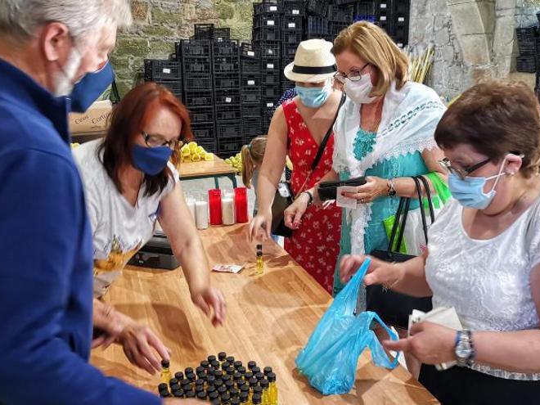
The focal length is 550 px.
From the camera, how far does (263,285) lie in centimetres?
212

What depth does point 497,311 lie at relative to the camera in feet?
4.58

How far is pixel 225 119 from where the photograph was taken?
850cm

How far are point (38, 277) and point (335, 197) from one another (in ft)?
5.36

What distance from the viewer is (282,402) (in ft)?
4.72

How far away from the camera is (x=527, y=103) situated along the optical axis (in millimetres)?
1379

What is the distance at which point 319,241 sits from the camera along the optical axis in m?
2.65

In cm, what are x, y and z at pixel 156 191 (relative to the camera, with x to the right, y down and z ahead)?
(-39, -4, 188)

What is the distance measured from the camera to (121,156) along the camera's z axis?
5.71 feet

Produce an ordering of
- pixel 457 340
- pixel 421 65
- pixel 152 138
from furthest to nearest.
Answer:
1. pixel 421 65
2. pixel 152 138
3. pixel 457 340

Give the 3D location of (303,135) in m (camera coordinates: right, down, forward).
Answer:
(0.16, -0.32, 2.60)

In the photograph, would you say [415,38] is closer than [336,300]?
No

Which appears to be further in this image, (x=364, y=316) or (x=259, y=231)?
(x=259, y=231)

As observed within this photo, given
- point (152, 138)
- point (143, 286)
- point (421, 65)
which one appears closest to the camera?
point (152, 138)

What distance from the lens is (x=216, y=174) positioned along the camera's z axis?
475cm

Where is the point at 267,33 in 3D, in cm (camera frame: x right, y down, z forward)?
(-4, -264, 862)

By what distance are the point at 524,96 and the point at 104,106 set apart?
4.47 m

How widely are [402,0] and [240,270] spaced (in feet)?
26.1

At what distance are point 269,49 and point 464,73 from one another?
293cm

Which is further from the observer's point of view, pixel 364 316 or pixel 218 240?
pixel 218 240

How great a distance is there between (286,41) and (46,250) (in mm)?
8307

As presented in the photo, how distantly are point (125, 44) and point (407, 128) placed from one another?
23.7ft

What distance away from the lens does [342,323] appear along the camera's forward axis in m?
1.52
